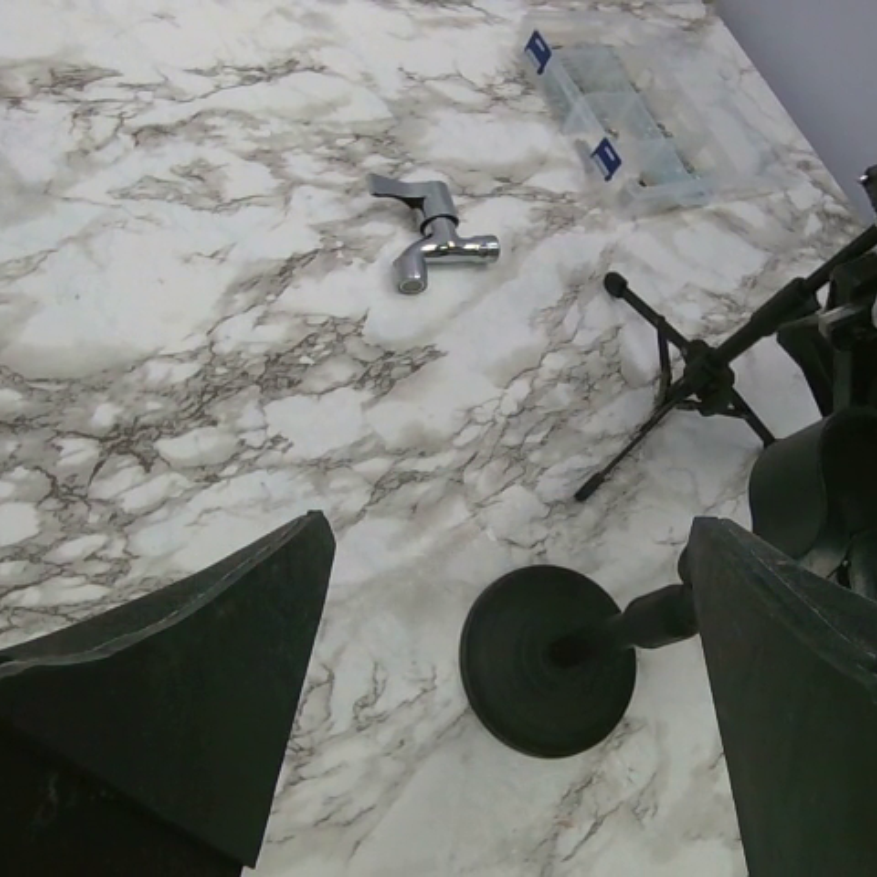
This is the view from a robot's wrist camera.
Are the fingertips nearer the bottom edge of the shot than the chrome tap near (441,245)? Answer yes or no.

Yes

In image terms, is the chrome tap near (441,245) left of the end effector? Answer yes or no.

Yes

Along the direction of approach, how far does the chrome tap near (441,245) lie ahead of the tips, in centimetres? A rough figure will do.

Roughly 34 cm

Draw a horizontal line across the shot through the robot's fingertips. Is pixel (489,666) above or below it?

Below

